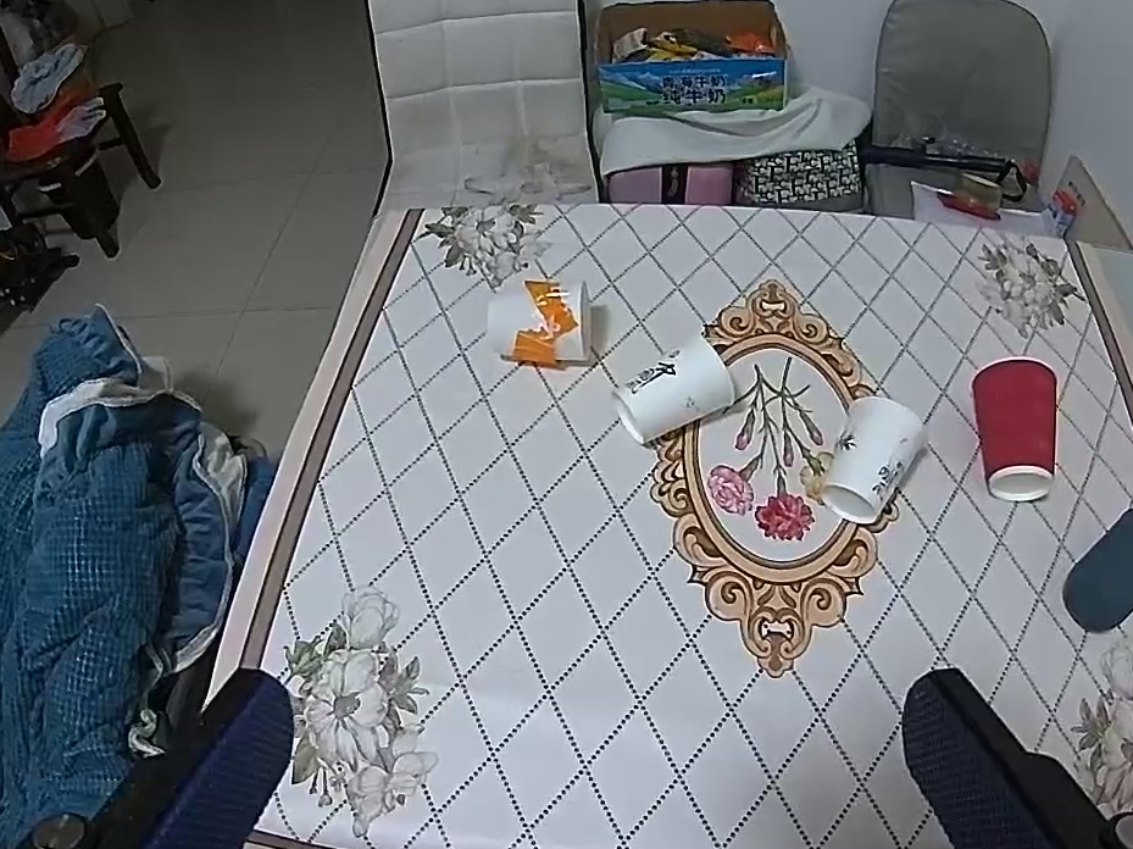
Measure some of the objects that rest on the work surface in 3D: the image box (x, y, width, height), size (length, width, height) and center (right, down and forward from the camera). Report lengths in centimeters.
1. white paper cup: [821, 395, 103, 128], [9.2, 6.8, 7.0], [25.7, 3.4, 60.7] cm
2. white paper cup: [615, 337, 123, 107], [10.0, 5.1, 6.9], [9.5, -1.8, 65.9] cm
3. white paper cup: [488, 279, 104, 88], [9.2, 5.3, 7.8], [-2.5, -8.8, 71.5] cm

